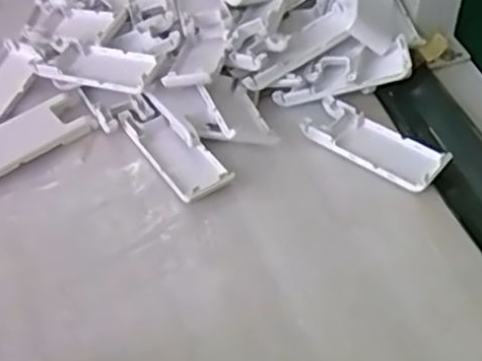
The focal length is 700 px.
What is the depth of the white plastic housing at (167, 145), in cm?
51.0
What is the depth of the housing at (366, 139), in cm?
50.6
